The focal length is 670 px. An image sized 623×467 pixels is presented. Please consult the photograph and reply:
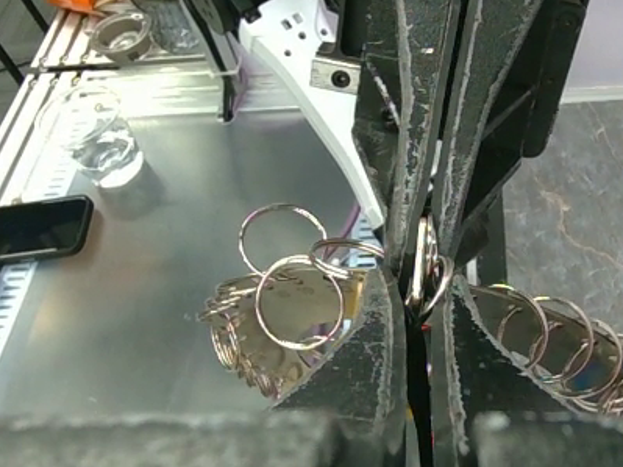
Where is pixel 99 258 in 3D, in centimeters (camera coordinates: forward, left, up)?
(76.2, 21.9, -2.6)

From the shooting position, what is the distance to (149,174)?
2.677 ft

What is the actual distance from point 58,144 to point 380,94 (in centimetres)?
76.1

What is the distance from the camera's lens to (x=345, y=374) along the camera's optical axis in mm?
91

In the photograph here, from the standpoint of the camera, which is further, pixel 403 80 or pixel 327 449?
pixel 403 80

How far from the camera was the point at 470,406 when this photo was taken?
0.076 metres

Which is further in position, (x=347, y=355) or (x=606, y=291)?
(x=606, y=291)

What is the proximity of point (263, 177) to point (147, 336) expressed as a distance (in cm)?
21.0

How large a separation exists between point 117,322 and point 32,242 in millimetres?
148

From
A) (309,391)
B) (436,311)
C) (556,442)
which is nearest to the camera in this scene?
(556,442)

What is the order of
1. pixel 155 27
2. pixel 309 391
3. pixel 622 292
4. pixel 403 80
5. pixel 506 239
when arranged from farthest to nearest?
1. pixel 155 27
2. pixel 506 239
3. pixel 622 292
4. pixel 403 80
5. pixel 309 391

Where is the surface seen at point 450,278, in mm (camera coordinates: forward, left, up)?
(135, -29, -9)

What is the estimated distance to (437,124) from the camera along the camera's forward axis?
0.147m

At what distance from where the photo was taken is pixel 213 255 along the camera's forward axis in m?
0.729

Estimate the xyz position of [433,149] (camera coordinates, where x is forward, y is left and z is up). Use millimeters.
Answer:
(146, -27, 19)

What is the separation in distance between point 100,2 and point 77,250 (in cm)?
39.9

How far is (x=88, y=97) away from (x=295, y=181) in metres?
0.332

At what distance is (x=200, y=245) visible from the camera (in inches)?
29.13

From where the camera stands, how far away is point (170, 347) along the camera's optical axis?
679 mm

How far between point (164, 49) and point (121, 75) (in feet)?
0.219

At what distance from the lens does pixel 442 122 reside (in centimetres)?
14.9

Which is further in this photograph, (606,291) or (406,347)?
(606,291)

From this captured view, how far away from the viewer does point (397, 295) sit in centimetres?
12.7
